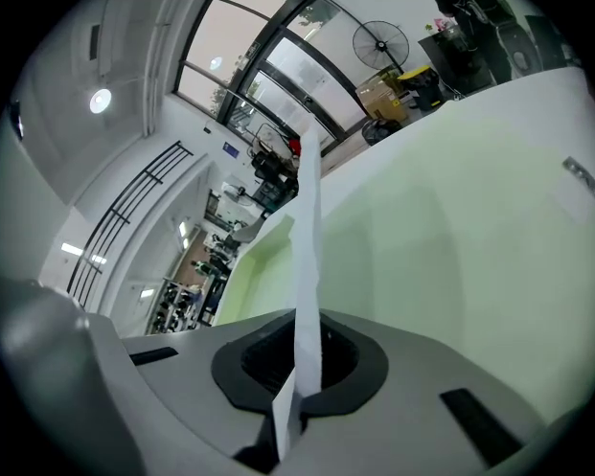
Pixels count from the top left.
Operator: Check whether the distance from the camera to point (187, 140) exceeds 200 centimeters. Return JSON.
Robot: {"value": true}
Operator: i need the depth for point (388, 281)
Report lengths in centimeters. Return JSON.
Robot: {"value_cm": 12.2}
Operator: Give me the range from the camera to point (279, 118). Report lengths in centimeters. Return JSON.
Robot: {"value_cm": 258.1}
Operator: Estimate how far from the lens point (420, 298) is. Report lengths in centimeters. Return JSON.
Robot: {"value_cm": 9.3}
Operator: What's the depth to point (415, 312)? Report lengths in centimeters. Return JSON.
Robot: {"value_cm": 9.0}
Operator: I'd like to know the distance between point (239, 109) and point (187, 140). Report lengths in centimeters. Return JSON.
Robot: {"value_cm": 186.5}
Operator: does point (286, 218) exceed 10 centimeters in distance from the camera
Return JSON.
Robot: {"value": true}
